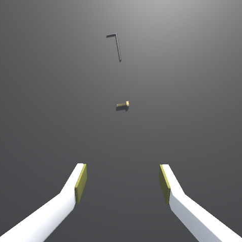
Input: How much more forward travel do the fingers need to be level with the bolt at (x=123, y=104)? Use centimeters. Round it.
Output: 26 cm.
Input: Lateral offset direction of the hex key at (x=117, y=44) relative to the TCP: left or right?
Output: Left.
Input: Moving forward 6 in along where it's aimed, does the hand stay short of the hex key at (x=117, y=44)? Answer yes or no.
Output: Yes.
